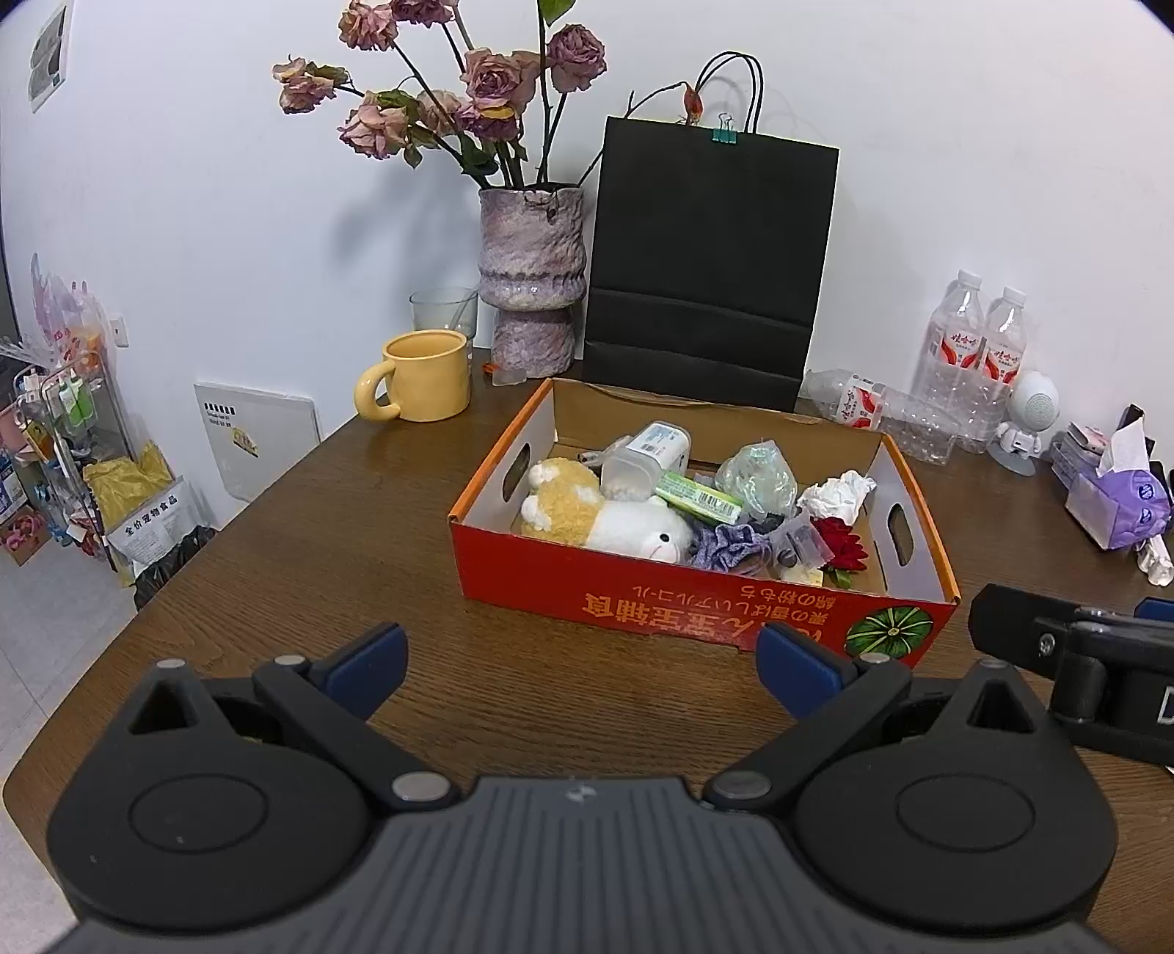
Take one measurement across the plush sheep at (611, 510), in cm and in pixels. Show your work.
True span ≈ 11.2 cm
Edge pixels: (529, 494), (687, 525)
Span in pixels = √((687 − 529)² + (525 − 494)²) = 161 px
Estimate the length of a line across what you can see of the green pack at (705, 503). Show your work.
True span ≈ 6.4 cm
Edge pixels: (657, 483), (739, 517)
Span in pixels = √((739 − 657)² + (517 − 483)²) = 89 px
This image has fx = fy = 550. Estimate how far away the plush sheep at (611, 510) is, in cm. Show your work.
Depth = focal length × true span / span in pixels = 550 × 11.2 / 161 = 38.3 cm
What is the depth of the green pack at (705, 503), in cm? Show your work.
Depth = focal length × true span / span in pixels = 550 × 6.4 / 89 = 39.6 cm
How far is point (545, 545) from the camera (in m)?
0.32
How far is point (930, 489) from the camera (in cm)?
52.0
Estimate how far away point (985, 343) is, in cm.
53.0
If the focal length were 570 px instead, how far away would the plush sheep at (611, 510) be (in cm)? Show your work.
Depth = focal length × true span / span in pixels = 570 × 11.2 / 161 = 39.7 cm
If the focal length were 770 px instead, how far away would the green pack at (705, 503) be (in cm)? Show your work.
Depth = focal length × true span / span in pixels = 770 × 6.4 / 89 = 55.4 cm
